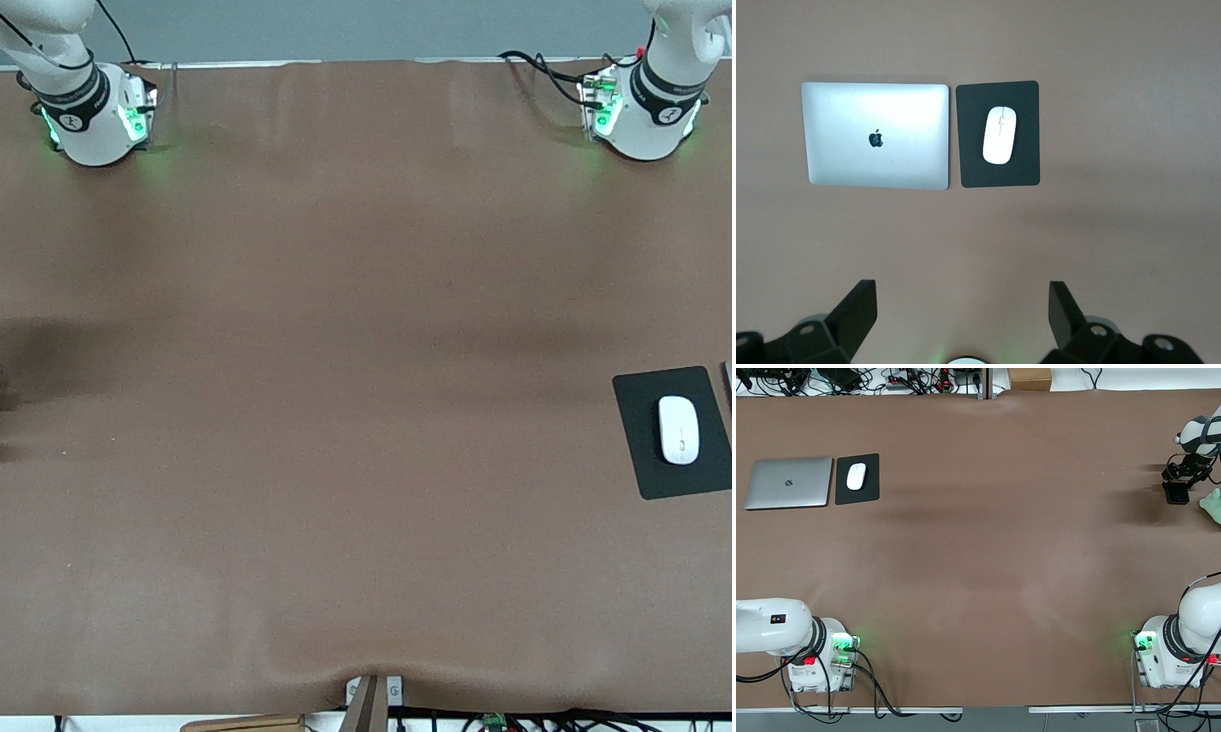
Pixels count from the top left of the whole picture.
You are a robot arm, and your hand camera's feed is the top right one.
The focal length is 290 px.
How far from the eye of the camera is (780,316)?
0.71 m

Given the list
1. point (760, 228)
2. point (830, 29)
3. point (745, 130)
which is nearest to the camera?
point (830, 29)

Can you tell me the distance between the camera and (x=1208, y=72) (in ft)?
1.82

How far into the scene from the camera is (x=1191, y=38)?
0.55 metres

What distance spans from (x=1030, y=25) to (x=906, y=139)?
0.33 meters

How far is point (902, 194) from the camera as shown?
63.2cm

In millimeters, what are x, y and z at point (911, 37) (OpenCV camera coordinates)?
(-136, -288, 570)

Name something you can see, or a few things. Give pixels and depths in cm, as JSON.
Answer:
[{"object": "white mouse", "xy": [1000, 135], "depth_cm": 58.2}, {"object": "closed silver laptop", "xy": [876, 135], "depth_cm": 60.3}]

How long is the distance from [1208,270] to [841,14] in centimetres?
92.5

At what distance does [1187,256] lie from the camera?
62.7cm

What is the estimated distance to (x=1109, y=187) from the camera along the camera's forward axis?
607mm

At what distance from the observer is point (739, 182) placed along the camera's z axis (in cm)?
64.5

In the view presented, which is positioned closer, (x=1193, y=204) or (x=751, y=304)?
(x=1193, y=204)

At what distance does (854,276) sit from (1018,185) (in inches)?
16.96

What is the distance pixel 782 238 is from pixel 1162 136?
853 millimetres

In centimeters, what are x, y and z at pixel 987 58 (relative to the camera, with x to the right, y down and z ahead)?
(1.2, -24.8, 57.0)

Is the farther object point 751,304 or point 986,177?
point 751,304

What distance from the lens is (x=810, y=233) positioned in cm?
66.1
